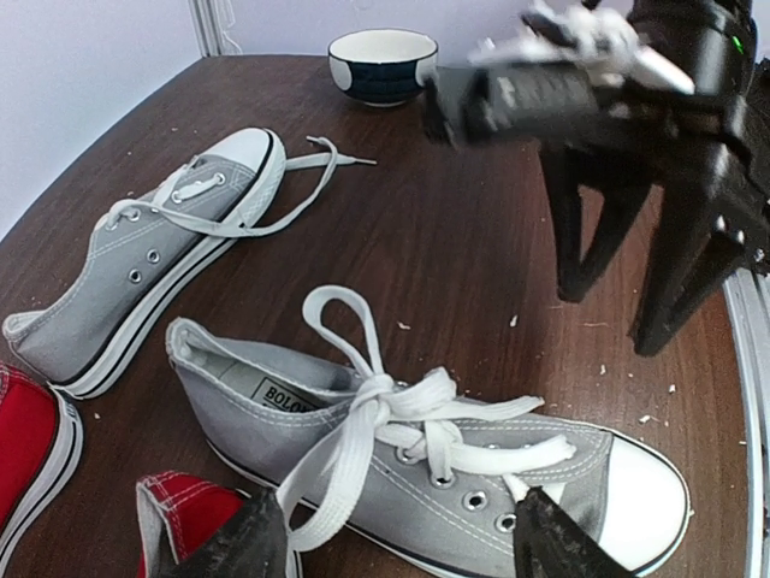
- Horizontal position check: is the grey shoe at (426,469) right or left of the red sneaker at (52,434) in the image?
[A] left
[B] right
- B
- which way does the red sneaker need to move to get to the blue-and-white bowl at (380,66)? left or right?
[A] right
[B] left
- A
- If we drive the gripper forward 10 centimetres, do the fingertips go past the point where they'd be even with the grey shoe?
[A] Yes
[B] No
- A
